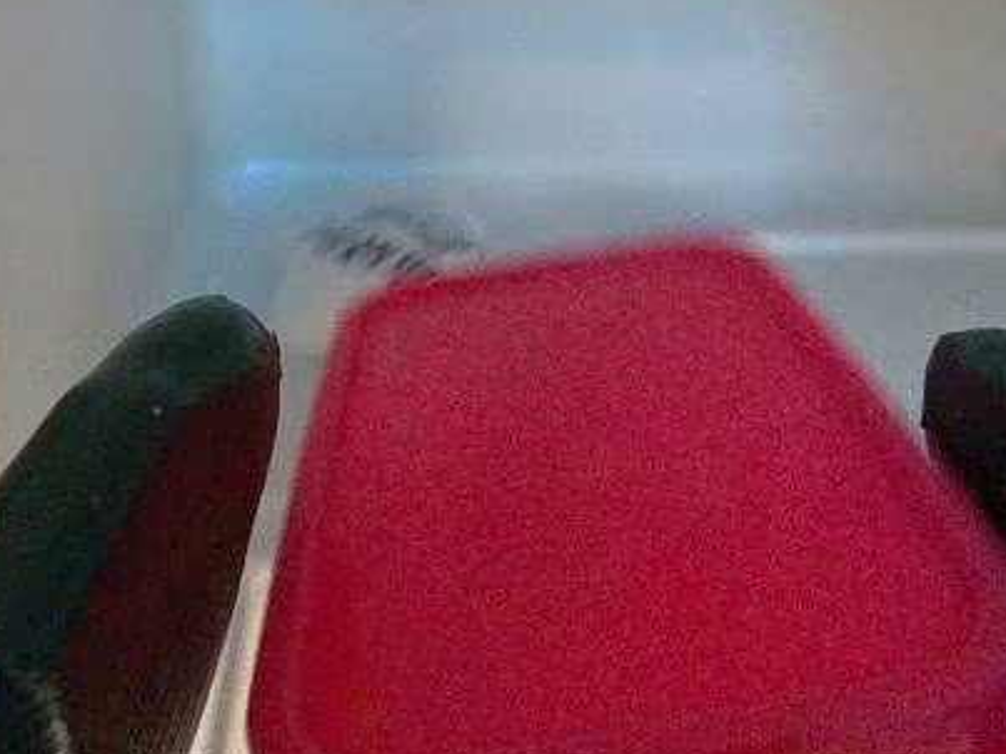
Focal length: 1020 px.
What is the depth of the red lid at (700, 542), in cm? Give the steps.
Real size ≈ 5.8 cm
Endpoints: (271, 608), (969, 502)
Apparent size = √((969 - 271)² + (608 - 502)²) = 706 px
Distance from the camera = focal length × real size / apparent size = 1020 × 5.8 / 706 = 8.4 cm
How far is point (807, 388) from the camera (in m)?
0.098
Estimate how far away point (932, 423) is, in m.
0.098
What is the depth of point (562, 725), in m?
0.069
